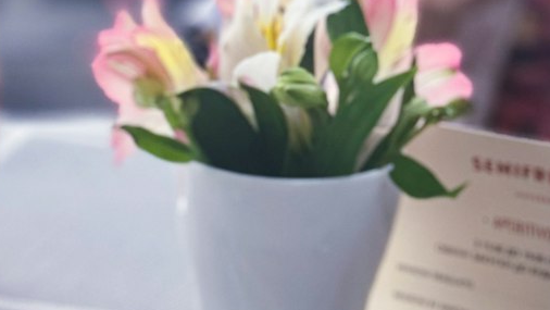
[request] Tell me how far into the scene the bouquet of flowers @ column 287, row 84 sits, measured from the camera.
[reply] approximately 0.794 meters
